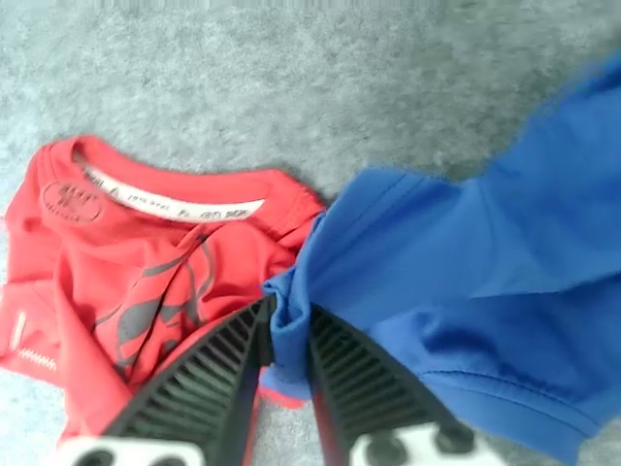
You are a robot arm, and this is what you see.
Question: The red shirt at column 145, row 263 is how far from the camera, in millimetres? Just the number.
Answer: 218

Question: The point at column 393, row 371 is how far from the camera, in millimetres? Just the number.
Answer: 97

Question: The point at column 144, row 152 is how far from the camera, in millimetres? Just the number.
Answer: 250

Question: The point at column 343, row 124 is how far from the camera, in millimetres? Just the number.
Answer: 236

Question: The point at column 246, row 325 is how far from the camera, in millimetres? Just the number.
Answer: 120

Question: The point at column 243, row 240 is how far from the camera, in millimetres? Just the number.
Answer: 232

